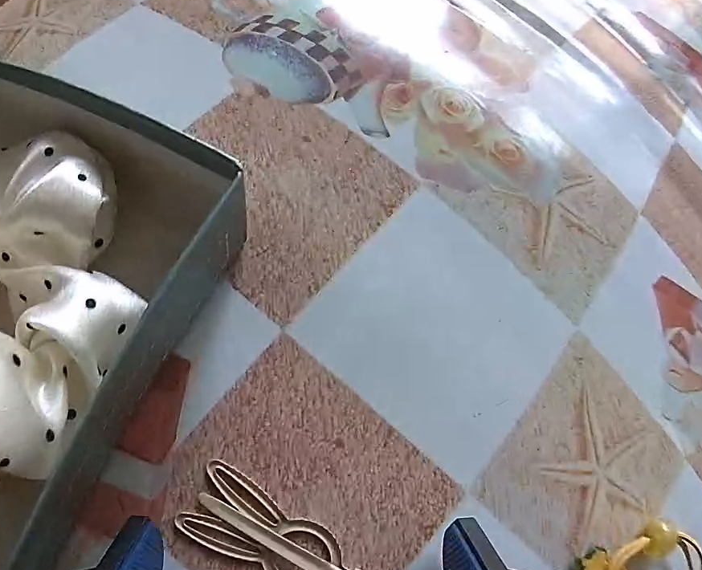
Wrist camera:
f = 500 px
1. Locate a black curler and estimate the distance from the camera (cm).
I don't see the black curler anywhere in the frame.
2. Can the camera see the gold rabbit-shaped hair clip right now?
Yes.
